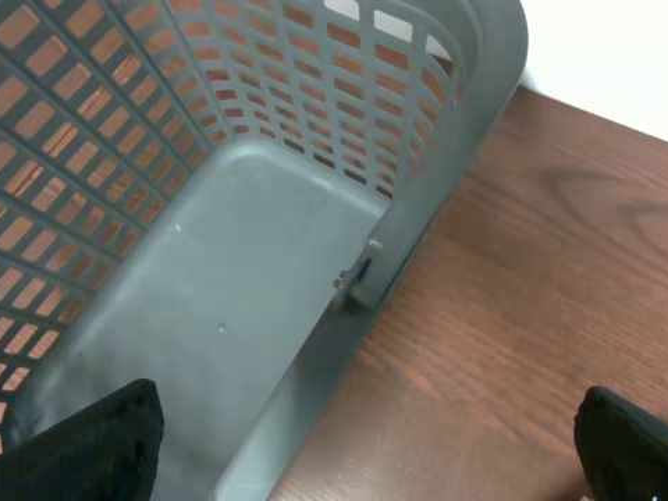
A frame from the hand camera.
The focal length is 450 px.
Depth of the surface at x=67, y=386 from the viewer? 43.6 cm
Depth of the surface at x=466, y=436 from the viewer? 38.6 cm
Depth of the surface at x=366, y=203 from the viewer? 45.0 cm
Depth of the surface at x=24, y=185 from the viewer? 33.3 cm
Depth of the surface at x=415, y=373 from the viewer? 41.1 cm
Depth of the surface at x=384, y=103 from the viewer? 32.1 cm
